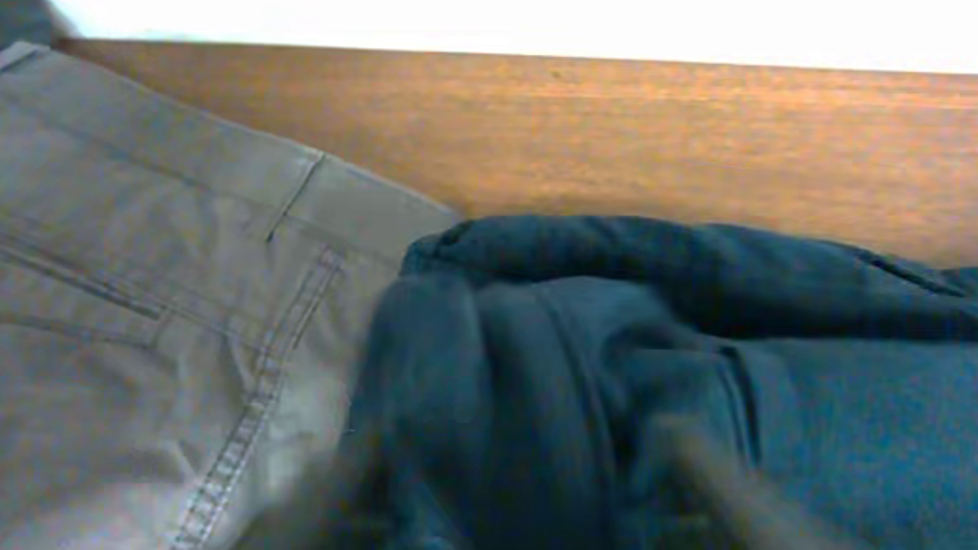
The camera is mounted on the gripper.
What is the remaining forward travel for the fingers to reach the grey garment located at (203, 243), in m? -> The approach depth from the fingertips to the grey garment located at (203, 243) is about 0.140 m.
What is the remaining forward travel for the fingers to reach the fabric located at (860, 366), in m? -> The approach depth from the fingertips to the fabric located at (860, 366) is about 0.081 m.
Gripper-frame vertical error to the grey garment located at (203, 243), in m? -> The up/down offset of the grey garment located at (203, 243) from the tool axis, in the gripper's own frame, is 0.028 m down.
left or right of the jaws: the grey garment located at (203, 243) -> For alignment with the grey garment located at (203, 243), the direction of travel is left.
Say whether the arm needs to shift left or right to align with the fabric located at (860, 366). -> Measured against the claw, the fabric located at (860, 366) lies right.
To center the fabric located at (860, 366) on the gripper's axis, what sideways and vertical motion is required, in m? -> To line the gripper up with the fabric located at (860, 366) in its own frame, it should move 0.115 m right and 0.048 m down.
